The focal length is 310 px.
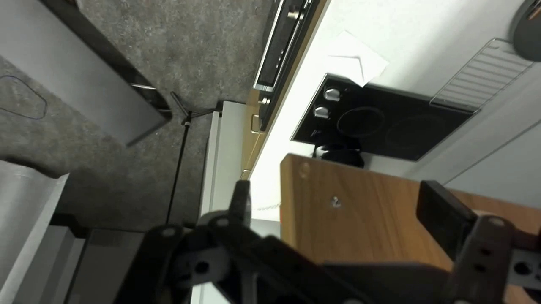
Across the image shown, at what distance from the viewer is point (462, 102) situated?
0.915 m

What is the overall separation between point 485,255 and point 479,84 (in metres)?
0.944

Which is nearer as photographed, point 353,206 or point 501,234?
point 501,234

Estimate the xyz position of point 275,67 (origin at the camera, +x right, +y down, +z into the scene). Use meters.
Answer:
(0.014, -0.326, 1.189)

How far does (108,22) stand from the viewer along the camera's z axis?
1.794 meters

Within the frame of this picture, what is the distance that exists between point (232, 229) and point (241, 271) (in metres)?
0.018

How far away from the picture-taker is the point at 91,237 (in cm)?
351.1

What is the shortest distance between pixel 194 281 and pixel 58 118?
8.752 feet

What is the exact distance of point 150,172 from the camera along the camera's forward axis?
9.375 feet

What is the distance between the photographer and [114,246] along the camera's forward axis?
352.5cm

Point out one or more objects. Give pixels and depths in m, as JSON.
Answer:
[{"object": "black pot", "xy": [340, 155], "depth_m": 1.064}]

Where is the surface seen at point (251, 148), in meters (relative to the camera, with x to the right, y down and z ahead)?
(-0.094, -0.018, 1.453)

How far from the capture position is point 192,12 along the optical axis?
68.89 inches

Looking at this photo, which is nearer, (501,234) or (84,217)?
(501,234)

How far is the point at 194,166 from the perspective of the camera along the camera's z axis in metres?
2.804

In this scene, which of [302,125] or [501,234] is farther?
[302,125]

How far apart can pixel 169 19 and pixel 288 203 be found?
6.093 ft

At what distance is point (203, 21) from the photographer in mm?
1793
